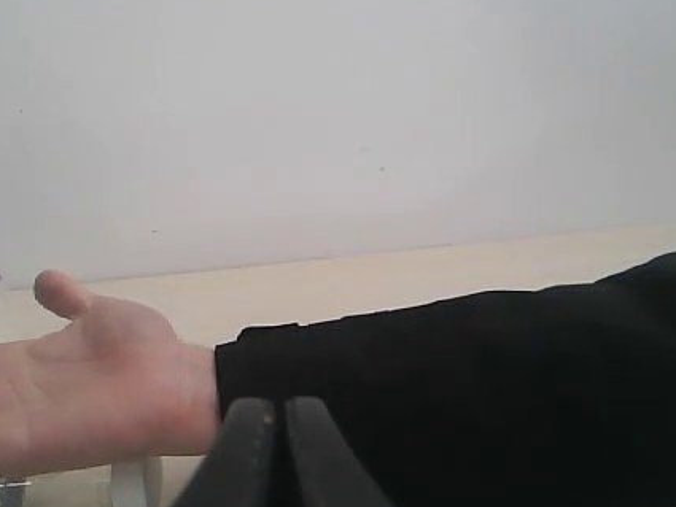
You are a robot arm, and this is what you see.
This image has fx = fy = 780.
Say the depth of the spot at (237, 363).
32.4 centimetres
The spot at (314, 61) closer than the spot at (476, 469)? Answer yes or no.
no
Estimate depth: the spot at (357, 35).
62.3 centimetres
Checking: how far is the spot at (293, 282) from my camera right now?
67.8 centimetres
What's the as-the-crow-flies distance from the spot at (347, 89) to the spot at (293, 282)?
17.0 centimetres
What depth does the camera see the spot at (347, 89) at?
64.1 centimetres
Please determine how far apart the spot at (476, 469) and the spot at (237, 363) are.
10.4 centimetres
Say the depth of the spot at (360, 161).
67.1 centimetres
